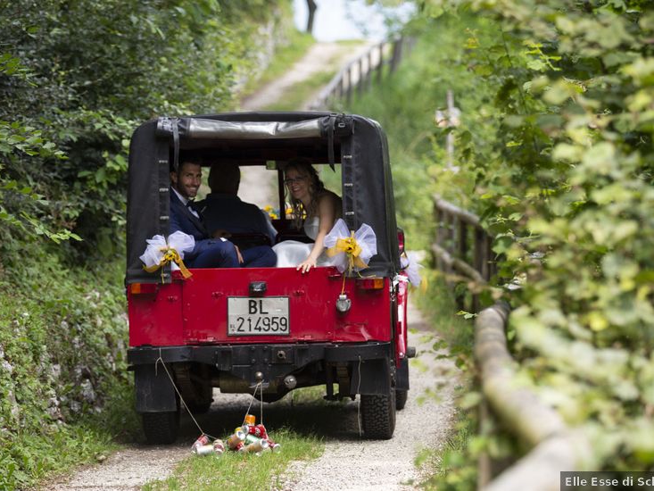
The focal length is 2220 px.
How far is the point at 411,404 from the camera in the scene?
2189 cm

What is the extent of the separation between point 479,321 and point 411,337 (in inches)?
754

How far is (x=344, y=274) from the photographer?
16.8 meters

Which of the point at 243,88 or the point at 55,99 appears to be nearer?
the point at 55,99

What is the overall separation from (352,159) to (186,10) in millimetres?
9179

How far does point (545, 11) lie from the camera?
314 inches

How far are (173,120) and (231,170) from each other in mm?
2208

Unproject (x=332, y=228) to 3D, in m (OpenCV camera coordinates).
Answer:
(0.04, -0.13, 17.25)

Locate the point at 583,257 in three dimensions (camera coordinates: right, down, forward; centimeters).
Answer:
(94, 4, 814)

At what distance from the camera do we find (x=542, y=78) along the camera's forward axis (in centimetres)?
811

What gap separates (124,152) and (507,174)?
48.1 ft

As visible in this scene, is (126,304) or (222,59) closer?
(126,304)

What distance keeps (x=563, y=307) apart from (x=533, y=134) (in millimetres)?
2292

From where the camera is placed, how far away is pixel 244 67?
121ft

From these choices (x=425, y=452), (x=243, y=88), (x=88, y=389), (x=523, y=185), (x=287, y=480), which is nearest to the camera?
(x=523, y=185)

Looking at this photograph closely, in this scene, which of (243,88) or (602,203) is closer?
(602,203)

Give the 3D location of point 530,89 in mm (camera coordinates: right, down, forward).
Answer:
(1150, -881, 12560)

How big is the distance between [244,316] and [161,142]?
1490 millimetres

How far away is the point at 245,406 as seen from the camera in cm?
2193

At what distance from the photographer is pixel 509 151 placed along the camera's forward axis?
10.3m

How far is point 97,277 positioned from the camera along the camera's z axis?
24.5 metres

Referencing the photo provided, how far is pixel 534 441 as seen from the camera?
582cm

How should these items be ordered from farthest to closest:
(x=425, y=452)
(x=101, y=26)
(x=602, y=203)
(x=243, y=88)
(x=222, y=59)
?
1. (x=243, y=88)
2. (x=222, y=59)
3. (x=101, y=26)
4. (x=425, y=452)
5. (x=602, y=203)
